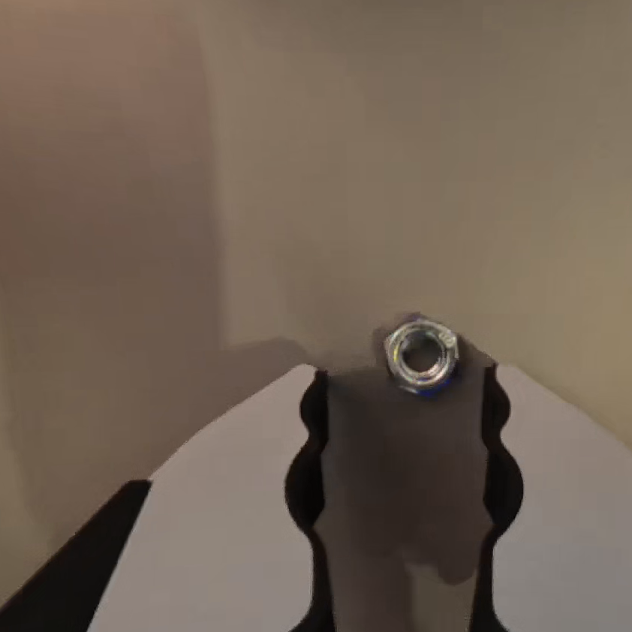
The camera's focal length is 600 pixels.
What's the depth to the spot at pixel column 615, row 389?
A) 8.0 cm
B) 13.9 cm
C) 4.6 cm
B)

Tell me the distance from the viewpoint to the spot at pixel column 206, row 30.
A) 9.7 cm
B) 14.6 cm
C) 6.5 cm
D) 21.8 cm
B)

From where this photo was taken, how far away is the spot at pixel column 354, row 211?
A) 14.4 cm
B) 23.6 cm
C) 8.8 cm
A)

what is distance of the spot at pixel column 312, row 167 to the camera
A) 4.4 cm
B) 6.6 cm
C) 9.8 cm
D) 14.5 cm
D)

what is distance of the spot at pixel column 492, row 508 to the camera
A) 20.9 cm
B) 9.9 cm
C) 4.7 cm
B)

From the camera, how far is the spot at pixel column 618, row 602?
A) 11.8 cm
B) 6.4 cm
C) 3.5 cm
B)

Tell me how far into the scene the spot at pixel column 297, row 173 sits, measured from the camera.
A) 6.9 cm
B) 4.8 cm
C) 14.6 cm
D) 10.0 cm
C)

